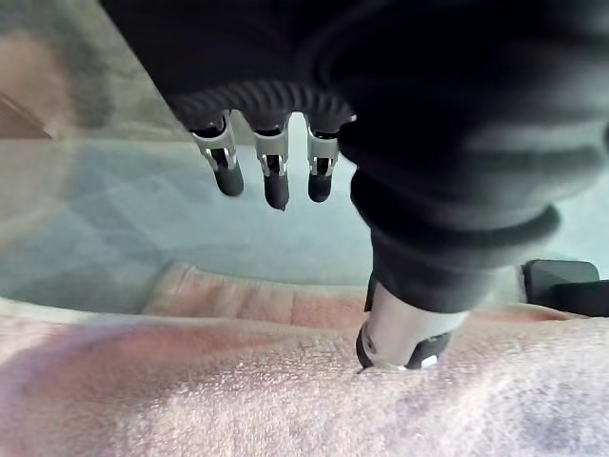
[request] Camera distance of the towel at 286,400, in millimeters? Tell me briefly.
[reply] In this image, the depth of the towel at 286,400 is roughly 156 mm.
[request] distance from camera to the surface at 422,352, in millimeters? Tell me briefly.
[reply] Measured from the camera, the surface at 422,352 is 94 mm away.
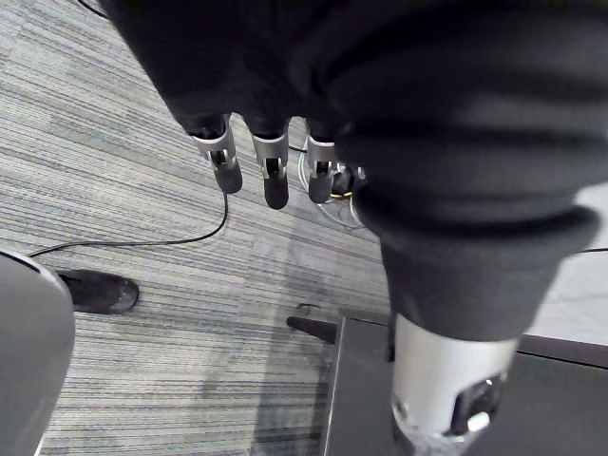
[request] Camera distance of the floor at 143,234, in millimeters? Tell me briefly.
[reply] In this image, the depth of the floor at 143,234 is roughly 544 mm.
[request] distance from camera to the surface at 66,66, in millimeters? Tell me briefly.
[reply] Measured from the camera, the surface at 66,66 is 502 mm away.
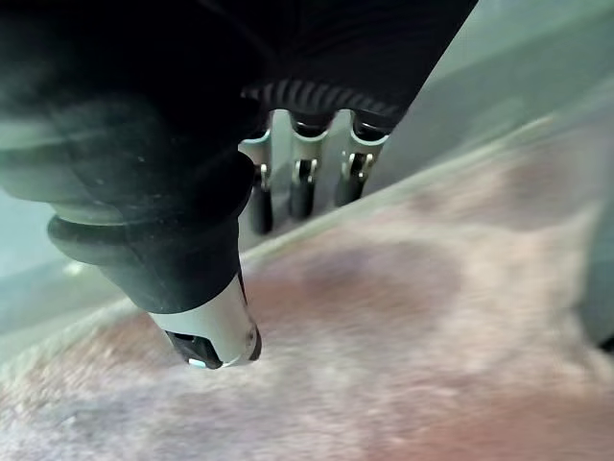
[request] Camera distance of the surface at 460,266, in millimeters? Tell me briefly.
[reply] In this image, the depth of the surface at 460,266 is roughly 195 mm.
[request] distance from camera to the surface at 224,319, in millimeters? Tell me briefly.
[reply] Measured from the camera, the surface at 224,319 is 82 mm away.
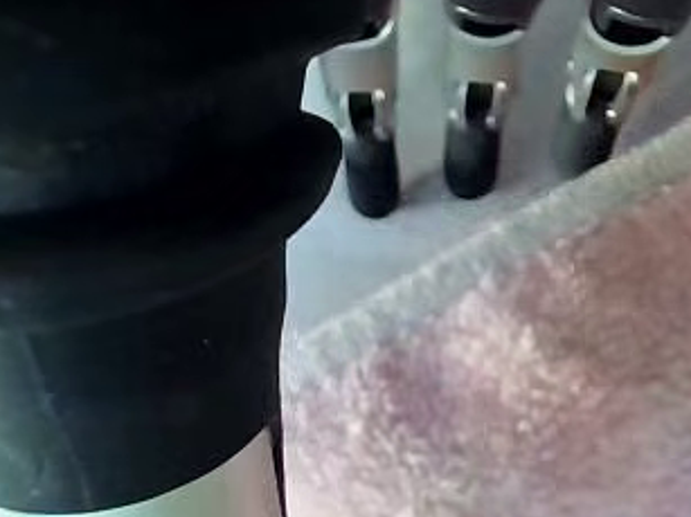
[request] Camera distance of the surface at 192,351, in millimeters? Tell me briefly.
[reply] In this image, the depth of the surface at 192,351 is roughly 63 mm.
[request] distance from camera to the surface at 21,506, in millimeters? Tell me briefly.
[reply] Measured from the camera, the surface at 21,506 is 68 mm away.
